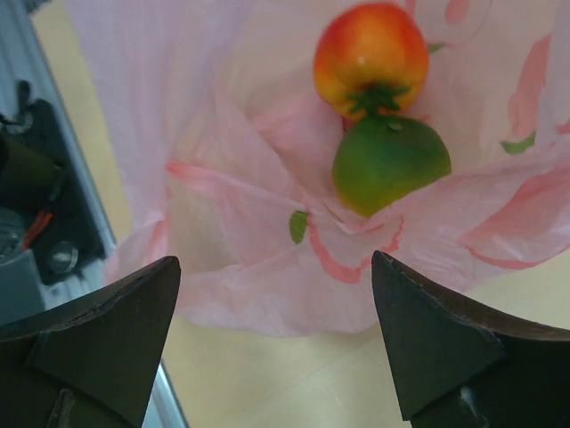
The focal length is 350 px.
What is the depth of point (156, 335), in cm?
12.2
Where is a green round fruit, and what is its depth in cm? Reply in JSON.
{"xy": [390, 156], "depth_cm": 22.0}
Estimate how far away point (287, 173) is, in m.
0.277
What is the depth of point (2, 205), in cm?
30.8
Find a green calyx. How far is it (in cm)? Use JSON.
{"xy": [378, 95], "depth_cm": 23.0}
